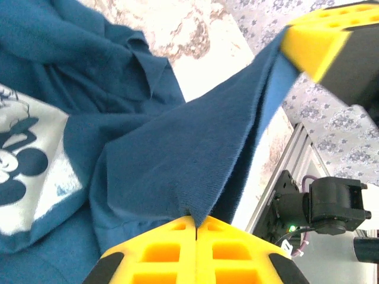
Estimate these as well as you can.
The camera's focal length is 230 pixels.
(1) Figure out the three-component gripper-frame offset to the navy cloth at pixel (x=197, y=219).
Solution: 0.1 centimetres to the right / 1.2 centimetres up / 0.6 centimetres back
